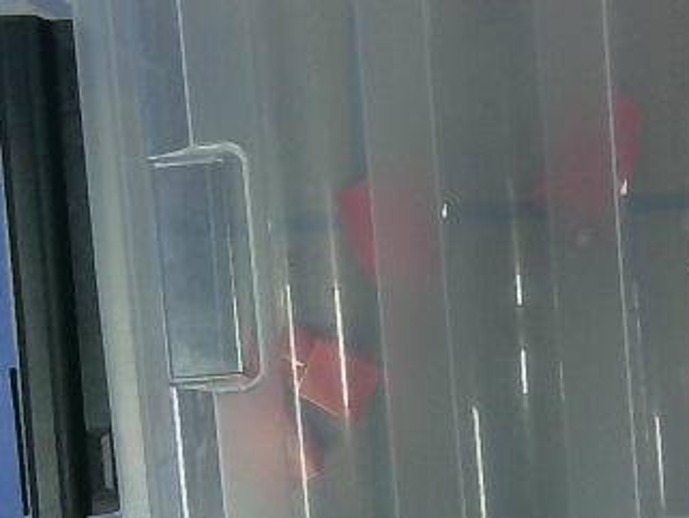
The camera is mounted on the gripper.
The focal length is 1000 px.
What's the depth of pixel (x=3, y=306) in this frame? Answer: Depth: 512 mm.
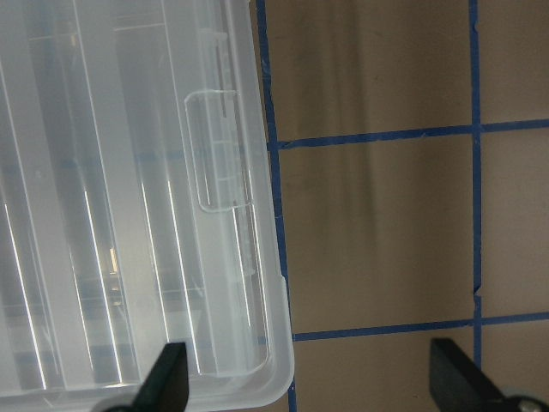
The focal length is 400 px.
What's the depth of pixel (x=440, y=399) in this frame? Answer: Depth: 136 mm.
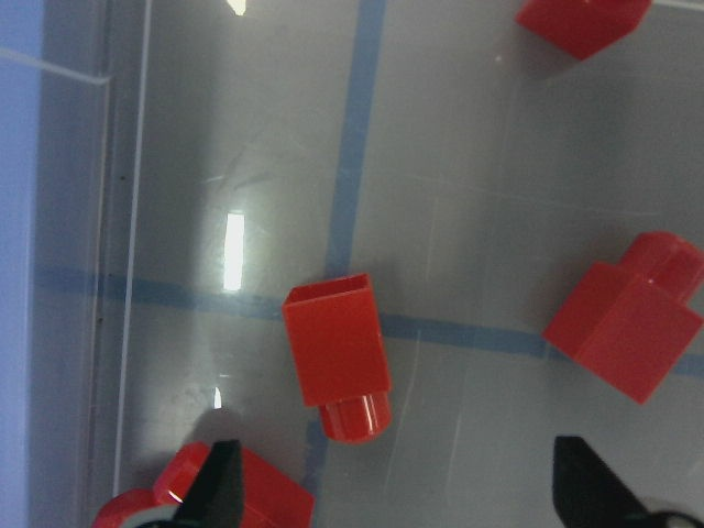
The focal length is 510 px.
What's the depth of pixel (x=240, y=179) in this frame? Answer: Depth: 200 mm.
